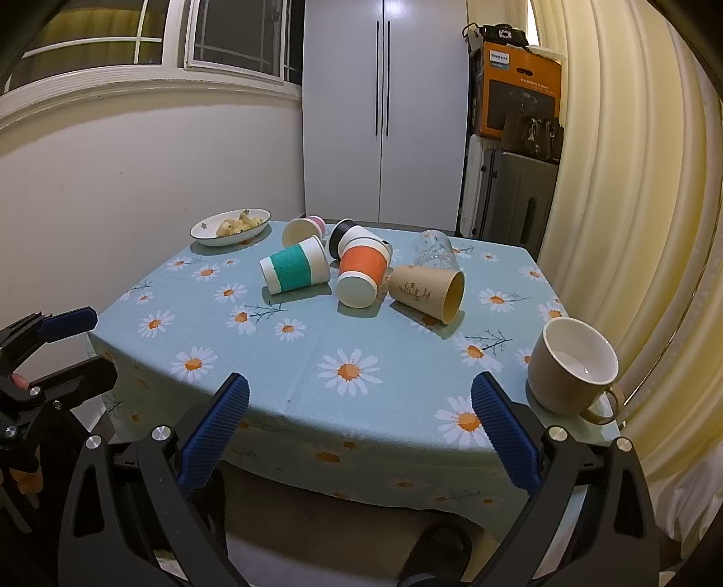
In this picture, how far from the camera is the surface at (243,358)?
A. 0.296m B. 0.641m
A. 0.296m

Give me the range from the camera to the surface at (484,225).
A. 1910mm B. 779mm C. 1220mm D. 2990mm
C. 1220mm

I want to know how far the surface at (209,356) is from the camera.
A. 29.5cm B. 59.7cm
A. 29.5cm

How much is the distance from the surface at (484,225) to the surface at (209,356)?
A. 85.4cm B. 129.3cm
B. 129.3cm

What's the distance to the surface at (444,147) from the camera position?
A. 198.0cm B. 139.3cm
B. 139.3cm

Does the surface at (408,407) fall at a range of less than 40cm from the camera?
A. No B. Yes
B. Yes

